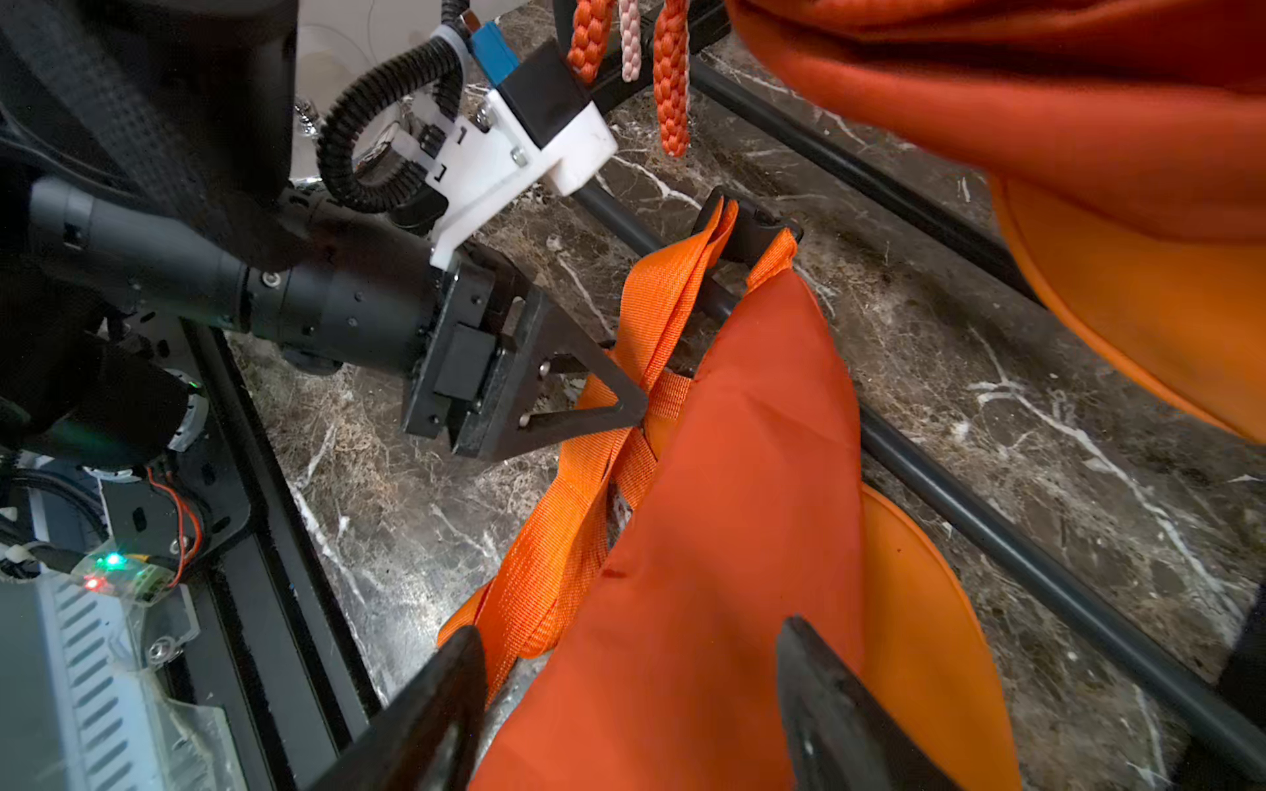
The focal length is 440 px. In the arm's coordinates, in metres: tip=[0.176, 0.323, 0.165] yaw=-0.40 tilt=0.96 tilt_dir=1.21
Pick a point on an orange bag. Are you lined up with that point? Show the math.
Orange bag: at (740, 479)
Going straight down, the gripper lands at: (648, 646)
Offset right in the picture ≈ 0.044 m
Offset up in the picture ≈ 0.064 m
Picture right, in the arm's axes = (cos(yaw), sin(yaw)) = (cos(-0.40), sin(-0.40)) = (0.921, -0.389)
Picture up, in the arm's axes = (-sin(yaw), cos(yaw)) = (0.389, 0.921)
Move = offset right × picture right + offset up × picture up = 0.044 × (0.921, -0.389) + 0.064 × (0.389, 0.921) = (0.065, 0.042) m
Goal = tip + move = (0.176, 0.323) + (0.065, 0.042) = (0.241, 0.365) m
Length of the move = √(0.065² + 0.042²) = 0.077 m
Lined up (within 0.02 m)? 0.077 ≥ 0.02, so no
